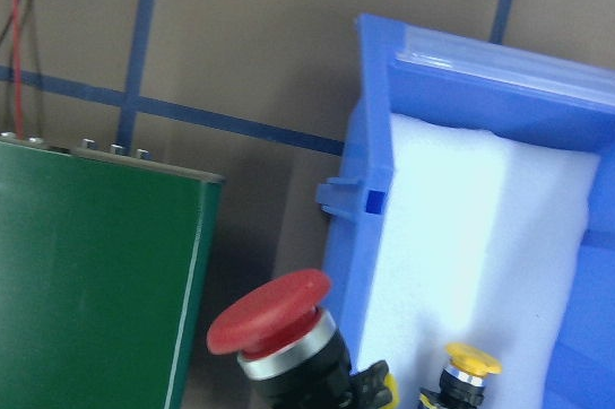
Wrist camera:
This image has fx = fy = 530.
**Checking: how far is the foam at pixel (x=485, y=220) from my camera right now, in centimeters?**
Approx. 35.6 cm

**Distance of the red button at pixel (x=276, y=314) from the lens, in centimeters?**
Approx. 14.9 cm

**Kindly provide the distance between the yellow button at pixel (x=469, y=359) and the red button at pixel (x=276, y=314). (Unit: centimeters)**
Approx. 22.5 cm

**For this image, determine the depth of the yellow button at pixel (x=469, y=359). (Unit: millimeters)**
Approx. 337 mm

